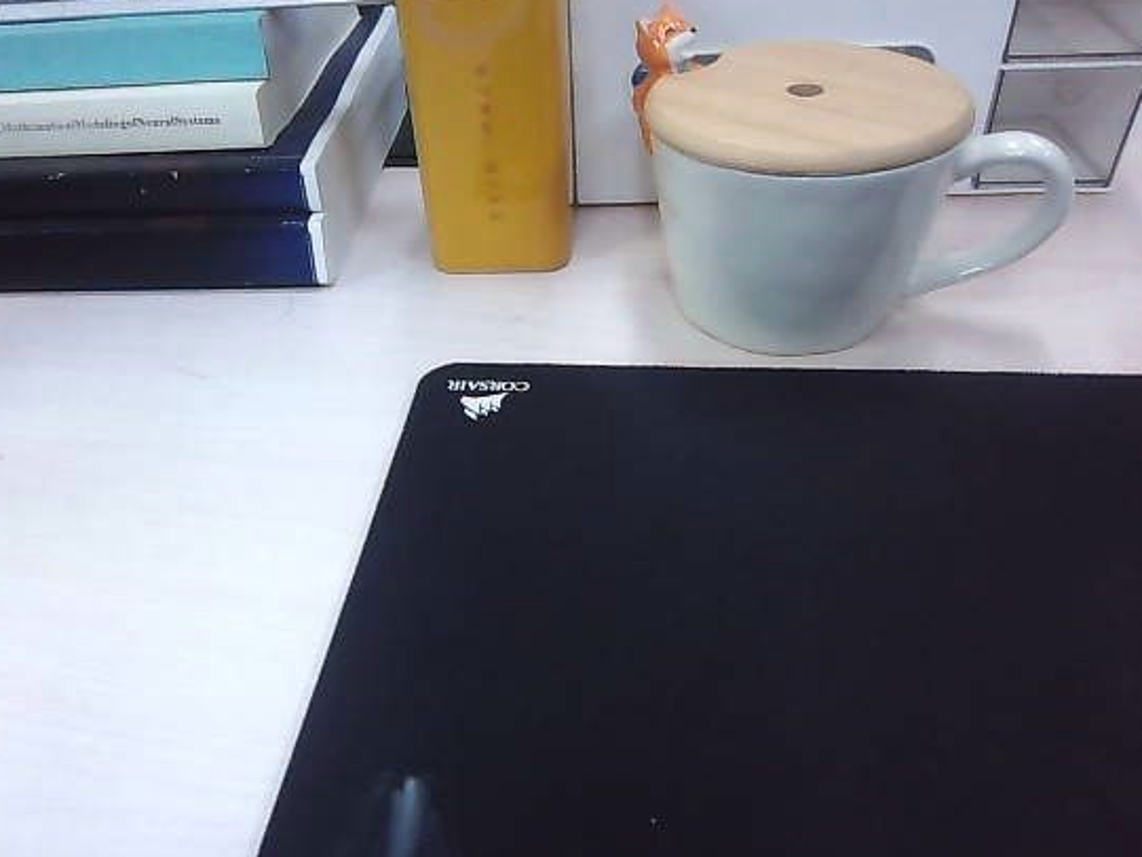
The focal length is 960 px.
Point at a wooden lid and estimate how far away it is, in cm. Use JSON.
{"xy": [779, 108], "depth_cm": 31.4}
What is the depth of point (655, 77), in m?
0.354
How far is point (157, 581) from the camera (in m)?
0.294
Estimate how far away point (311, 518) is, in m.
0.308
